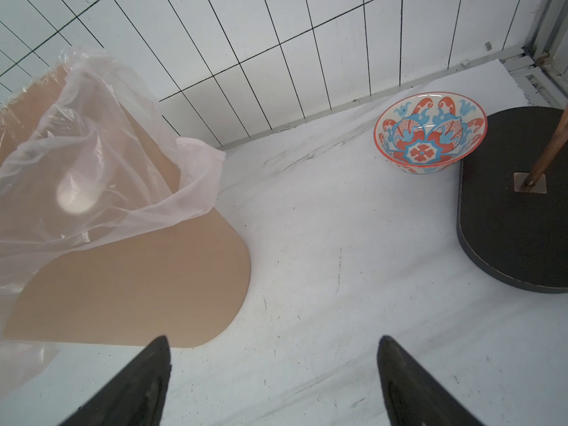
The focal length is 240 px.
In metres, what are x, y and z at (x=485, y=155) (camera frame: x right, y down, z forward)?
(0.254, -0.067, 0.311)

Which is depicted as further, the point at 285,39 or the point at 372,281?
the point at 285,39

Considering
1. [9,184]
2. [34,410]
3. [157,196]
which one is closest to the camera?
[9,184]

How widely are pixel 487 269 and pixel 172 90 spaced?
1.819 feet

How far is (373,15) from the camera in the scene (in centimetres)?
37.3

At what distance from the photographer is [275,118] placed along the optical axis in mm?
512

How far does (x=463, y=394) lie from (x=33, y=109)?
507 millimetres

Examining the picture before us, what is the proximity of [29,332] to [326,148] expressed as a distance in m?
0.421

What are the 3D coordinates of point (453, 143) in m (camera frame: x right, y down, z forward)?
(0.232, -0.089, 0.337)

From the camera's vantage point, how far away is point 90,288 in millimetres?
168

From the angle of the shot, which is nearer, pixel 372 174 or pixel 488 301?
pixel 488 301

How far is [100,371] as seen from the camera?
14.94 inches

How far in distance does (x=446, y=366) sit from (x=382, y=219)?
0.166 metres

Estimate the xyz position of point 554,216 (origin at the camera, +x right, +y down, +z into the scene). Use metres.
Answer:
(0.277, 0.003, 0.256)

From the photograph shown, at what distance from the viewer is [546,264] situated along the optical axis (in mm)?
240

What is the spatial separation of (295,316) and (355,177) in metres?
0.218

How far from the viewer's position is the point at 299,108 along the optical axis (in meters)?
0.498

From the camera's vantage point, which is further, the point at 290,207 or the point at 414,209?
the point at 290,207

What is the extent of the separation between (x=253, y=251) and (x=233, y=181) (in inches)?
6.56

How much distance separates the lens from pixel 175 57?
413mm

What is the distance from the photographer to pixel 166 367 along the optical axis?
0.286 feet

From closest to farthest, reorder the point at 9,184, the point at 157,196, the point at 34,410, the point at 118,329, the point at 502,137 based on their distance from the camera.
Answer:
the point at 9,184 < the point at 157,196 < the point at 118,329 < the point at 502,137 < the point at 34,410

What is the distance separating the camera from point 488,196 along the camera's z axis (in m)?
0.287
